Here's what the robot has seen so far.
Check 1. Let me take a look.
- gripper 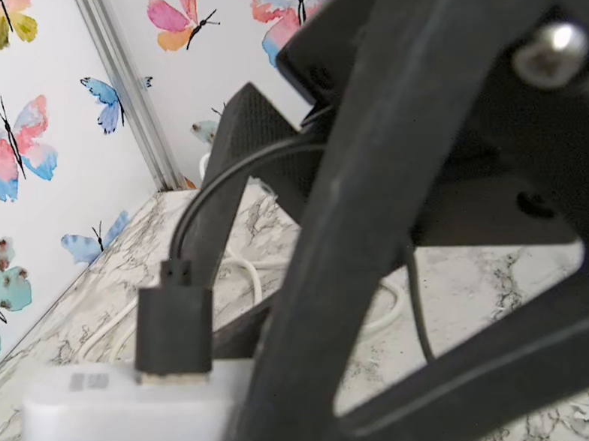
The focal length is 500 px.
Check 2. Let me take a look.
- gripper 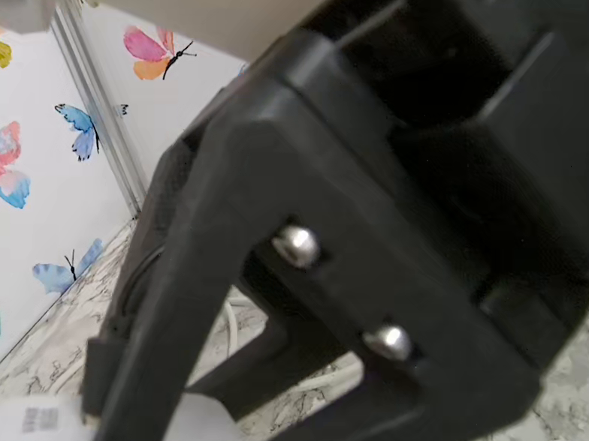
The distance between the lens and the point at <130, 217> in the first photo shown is 78.0 cm.
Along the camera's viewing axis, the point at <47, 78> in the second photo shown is 65.5 cm out.
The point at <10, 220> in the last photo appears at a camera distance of 59.4 cm.
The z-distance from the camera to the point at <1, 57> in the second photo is 58.5 cm.
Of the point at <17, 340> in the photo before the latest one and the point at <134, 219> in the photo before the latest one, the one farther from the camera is the point at <134, 219> in the photo before the latest one.
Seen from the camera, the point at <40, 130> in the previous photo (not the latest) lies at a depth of 62.8 cm.
